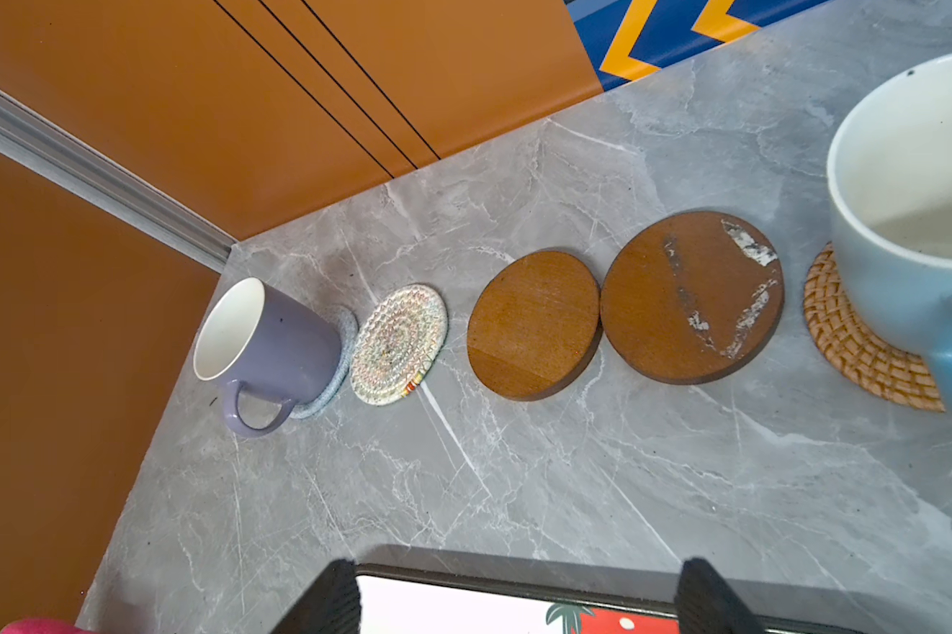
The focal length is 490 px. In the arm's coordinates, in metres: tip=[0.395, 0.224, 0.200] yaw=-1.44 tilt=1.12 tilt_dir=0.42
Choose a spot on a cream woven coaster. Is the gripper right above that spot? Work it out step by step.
Cream woven coaster: at (398, 345)
Where the gripper would land: (719, 614)
Offset right in the picture ≈ -0.224 m
Offset up in the picture ≈ 0.193 m
Picture right, in the arm's axes = (cos(yaw), sin(yaw)) = (cos(-1.44), sin(-1.44)) = (0.130, -0.991)
Picture up, in the arm's axes = (-sin(yaw), cos(yaw)) = (0.991, 0.130)
Move = offset right · picture right + offset up · picture up = -0.224 · (0.130, -0.991) + 0.193 · (0.991, 0.130) = (0.162, 0.247) m
New position = tip + move = (0.395, 0.224) + (0.162, 0.247) = (0.557, 0.471) m
Distance to move = √(0.162² + 0.247²) = 0.295 m
Lined up (within 0.02 m)? 0.295 ≥ 0.02, so no
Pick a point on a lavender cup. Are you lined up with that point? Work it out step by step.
Lavender cup: at (276, 345)
Where the gripper would land: (719, 614)
Offset right in the picture ≈ -0.294 m
Offset up in the picture ≈ 0.182 m
Picture right, in the arm's axes = (cos(yaw), sin(yaw)) = (cos(-1.44), sin(-1.44)) = (0.130, -0.991)
Picture up, in the arm's axes = (-sin(yaw), cos(yaw)) = (0.991, 0.130)
Move = offset right · picture right + offset up · picture up = -0.294 · (0.130, -0.991) + 0.182 · (0.991, 0.130) = (0.142, 0.315) m
New position = tip + move = (0.395, 0.224) + (0.142, 0.315) = (0.537, 0.539) m
Distance to move = √(0.142² + 0.315²) = 0.346 m
Lined up (within 0.02 m)? 0.346 ≥ 0.02, so no
